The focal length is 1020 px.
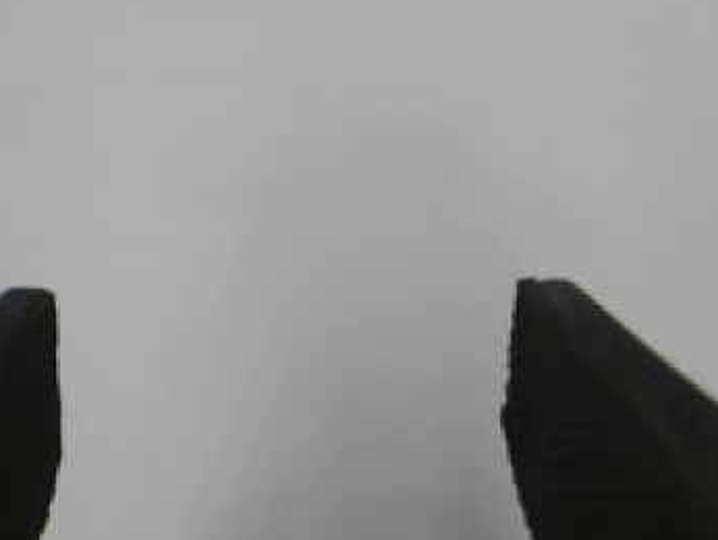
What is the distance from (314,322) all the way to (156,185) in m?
0.089

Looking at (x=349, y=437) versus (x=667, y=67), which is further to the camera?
(x=667, y=67)

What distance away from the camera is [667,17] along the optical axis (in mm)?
473

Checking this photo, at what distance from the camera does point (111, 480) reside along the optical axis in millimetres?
355

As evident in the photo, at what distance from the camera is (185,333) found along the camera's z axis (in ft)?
1.255

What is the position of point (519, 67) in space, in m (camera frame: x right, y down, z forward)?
(0.072, -0.090, 0.453)

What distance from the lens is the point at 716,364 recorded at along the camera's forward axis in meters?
0.391

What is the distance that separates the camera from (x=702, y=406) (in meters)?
0.094

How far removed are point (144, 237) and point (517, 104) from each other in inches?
6.72

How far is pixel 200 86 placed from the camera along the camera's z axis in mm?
438

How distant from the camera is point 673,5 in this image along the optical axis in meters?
0.477

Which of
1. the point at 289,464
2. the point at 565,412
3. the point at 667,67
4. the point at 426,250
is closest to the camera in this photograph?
the point at 565,412

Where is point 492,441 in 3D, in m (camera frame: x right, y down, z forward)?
(0.046, 0.059, 0.371)

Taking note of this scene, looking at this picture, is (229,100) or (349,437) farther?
(229,100)

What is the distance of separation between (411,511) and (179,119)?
7.34 inches

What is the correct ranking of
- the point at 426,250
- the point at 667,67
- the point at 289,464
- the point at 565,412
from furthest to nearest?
the point at 667,67, the point at 426,250, the point at 289,464, the point at 565,412

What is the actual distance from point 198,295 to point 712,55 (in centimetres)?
25.6

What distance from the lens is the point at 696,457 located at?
8.5 cm

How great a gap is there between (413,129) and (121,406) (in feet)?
0.547

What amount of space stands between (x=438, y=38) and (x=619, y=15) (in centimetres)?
8.6

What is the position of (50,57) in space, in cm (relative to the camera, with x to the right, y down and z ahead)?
(-13.8, -9.4, 44.1)

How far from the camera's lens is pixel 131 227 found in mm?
402

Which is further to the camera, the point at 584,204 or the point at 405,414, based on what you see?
the point at 584,204
